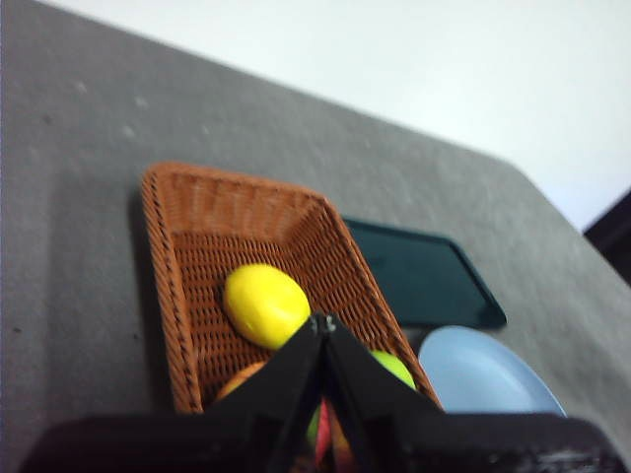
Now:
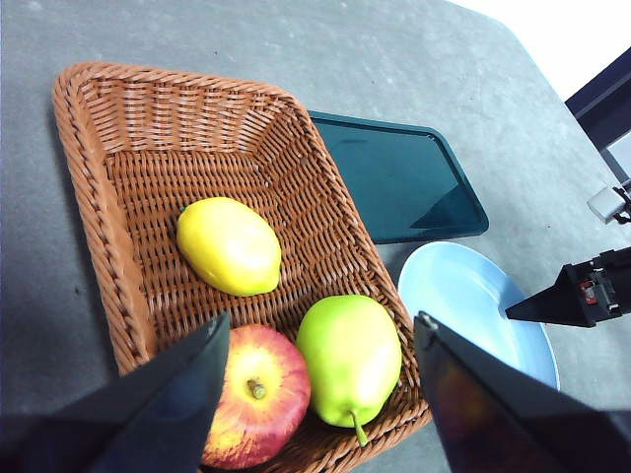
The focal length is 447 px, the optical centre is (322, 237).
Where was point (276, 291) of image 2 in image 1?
hidden
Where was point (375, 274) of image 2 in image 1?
[394, 339]
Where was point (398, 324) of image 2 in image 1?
[417, 385]
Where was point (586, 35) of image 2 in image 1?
[590, 171]
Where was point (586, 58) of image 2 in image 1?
[593, 192]
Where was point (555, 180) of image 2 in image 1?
[573, 291]
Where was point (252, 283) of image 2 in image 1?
[285, 334]
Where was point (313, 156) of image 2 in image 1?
[340, 242]
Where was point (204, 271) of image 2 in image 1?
[244, 324]
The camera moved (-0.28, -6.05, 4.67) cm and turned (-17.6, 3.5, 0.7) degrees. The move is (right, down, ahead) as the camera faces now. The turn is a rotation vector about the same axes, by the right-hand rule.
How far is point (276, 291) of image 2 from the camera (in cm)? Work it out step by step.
Match in image 1: hidden, so can't triangulate
Depth ~ 34.2 cm
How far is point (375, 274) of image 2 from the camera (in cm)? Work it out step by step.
Match in image 1: (394, 339)
Lens distortion: small
With the camera's turn undone = (394, 339) rotated by (17.6, -3.5, -0.7) degrees = (365, 199)
Parallax in y = 199 - 274 = -75 px
Pixels from centre = 199 - 237 = -38 px
Depth = (focal length * move down - pixels from centre * move ahead) / parallax = (447 * (-6.05) - (-38) * 4.67) / (-75) = (-2704.35 - (-177.46)) / (-75) = -2526.89 / (-75) = 33.7 cm
